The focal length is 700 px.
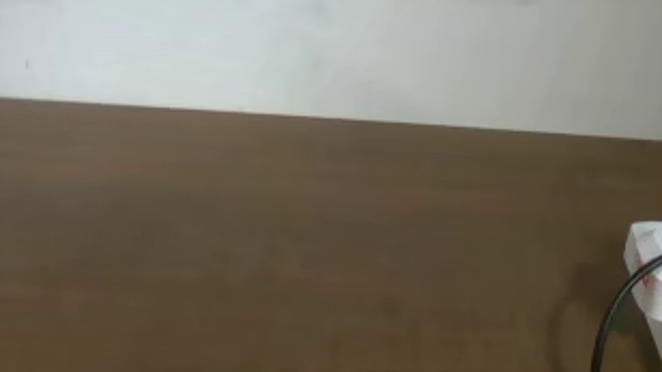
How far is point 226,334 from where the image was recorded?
1.229 feet

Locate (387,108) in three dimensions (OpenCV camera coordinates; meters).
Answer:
(0.052, -0.069, 0.624)

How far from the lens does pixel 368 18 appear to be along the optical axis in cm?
58.8

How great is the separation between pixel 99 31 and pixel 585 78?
424mm

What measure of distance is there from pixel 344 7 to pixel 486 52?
0.126m

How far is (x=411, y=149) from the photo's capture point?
0.584 meters

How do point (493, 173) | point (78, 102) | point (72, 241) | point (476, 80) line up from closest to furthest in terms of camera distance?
point (72, 241) < point (493, 173) < point (476, 80) < point (78, 102)

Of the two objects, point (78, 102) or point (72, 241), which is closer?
point (72, 241)

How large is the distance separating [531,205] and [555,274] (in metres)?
0.085

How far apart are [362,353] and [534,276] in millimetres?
129

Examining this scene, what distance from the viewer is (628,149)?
0.591 meters

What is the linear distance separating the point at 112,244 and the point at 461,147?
0.291m

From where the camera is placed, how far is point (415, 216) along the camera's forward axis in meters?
0.485

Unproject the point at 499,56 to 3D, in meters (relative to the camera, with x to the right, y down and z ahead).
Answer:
(0.144, -0.109, 0.588)

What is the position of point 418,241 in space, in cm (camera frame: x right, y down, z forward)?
(5.8, 3.7, 45.7)

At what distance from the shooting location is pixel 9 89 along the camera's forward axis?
2.179 feet

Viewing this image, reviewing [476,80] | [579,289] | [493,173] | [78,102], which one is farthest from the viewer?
[78,102]

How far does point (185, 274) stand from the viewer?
423mm

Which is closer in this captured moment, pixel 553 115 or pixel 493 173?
pixel 493 173

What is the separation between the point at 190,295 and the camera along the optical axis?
1.323 ft

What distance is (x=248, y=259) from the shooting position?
437 mm

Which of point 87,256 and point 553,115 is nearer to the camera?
point 87,256

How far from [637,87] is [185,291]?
16.34 inches
